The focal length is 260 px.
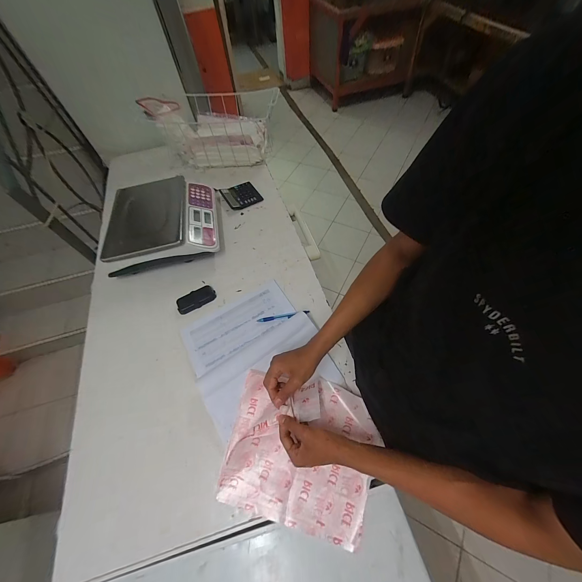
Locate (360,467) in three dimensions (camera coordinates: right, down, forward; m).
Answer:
(0.112, 0.286, 0.415)

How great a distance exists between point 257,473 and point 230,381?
0.19m

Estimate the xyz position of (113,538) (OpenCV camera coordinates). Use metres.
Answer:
(-0.337, 0.469, 0.484)

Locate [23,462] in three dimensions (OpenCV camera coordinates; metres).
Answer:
(-1.297, 0.831, 1.238)

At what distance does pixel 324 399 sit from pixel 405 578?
30.9cm

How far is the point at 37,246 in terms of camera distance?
4.746 feet

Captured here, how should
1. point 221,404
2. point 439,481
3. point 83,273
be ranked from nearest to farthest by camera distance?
point 439,481
point 221,404
point 83,273

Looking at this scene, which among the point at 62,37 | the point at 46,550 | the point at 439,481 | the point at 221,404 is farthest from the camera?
the point at 46,550

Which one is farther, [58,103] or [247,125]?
[58,103]

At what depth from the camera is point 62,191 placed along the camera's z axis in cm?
118.3

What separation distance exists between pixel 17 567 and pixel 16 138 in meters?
1.53

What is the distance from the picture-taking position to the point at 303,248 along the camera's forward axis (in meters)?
0.83

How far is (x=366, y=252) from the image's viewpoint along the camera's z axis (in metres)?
1.80

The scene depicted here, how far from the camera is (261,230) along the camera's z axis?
877 mm

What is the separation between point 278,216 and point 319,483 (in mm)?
772

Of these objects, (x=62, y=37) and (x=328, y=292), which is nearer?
(x=62, y=37)

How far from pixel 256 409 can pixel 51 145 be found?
5.023 feet

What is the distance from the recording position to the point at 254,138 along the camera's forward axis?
3.549 feet

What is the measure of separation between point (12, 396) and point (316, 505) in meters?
1.79

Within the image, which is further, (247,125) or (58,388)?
(58,388)

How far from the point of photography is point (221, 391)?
0.57 meters

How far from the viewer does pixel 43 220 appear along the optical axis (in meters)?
0.87

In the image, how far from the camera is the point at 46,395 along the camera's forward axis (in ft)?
4.58
